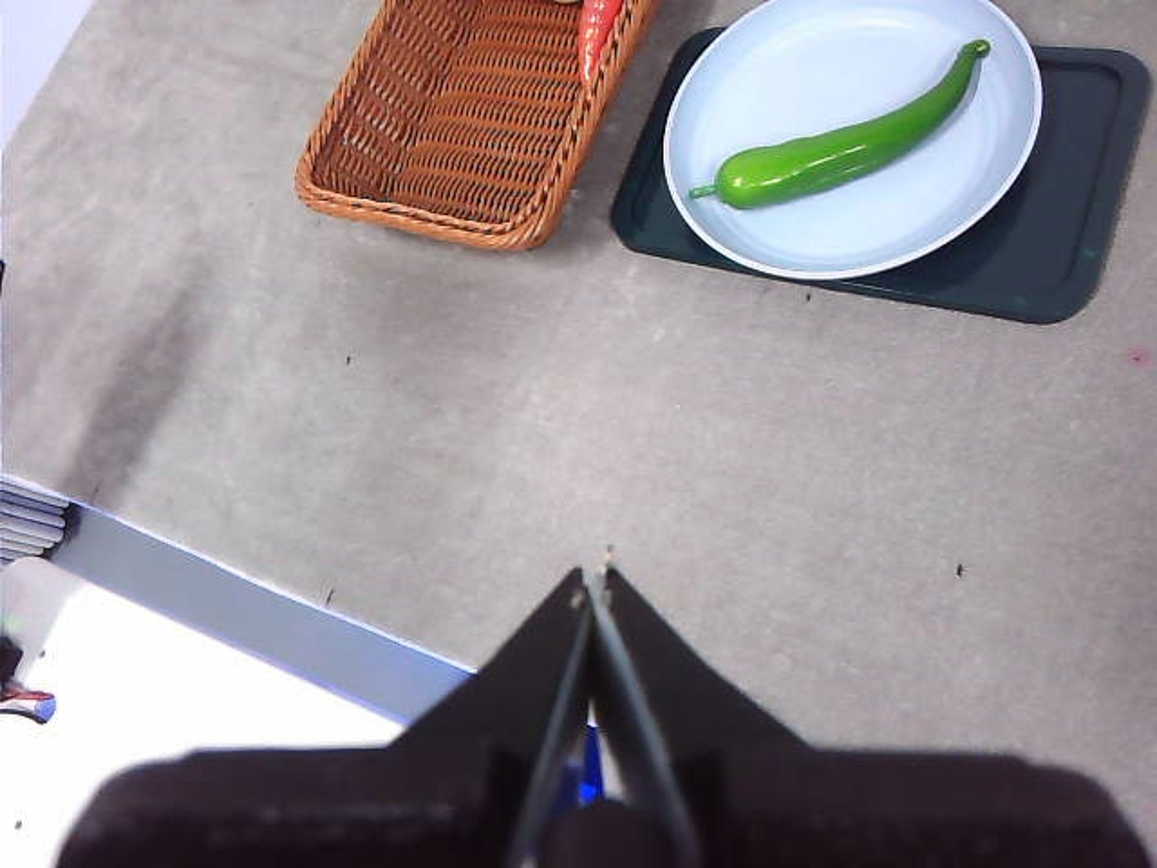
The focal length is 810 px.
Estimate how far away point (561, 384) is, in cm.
48.4
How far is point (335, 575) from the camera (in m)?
0.490
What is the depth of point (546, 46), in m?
0.558
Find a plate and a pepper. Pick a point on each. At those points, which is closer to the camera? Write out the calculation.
Plate: at (796, 71), depth ≈ 49.6 cm
Pepper: at (837, 149), depth ≈ 43.8 cm
Compare the depths: 43.8 < 49.6
Answer: pepper
